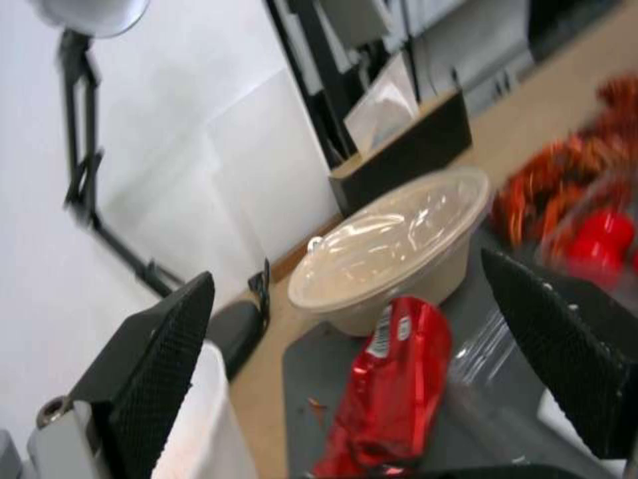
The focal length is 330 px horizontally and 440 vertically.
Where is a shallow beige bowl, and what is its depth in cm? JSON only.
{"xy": [391, 246], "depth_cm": 36.3}
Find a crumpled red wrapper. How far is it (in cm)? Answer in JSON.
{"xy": [391, 392], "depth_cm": 22.2}
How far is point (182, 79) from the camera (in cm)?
51.8
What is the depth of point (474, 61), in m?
2.752
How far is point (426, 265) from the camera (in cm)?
26.9
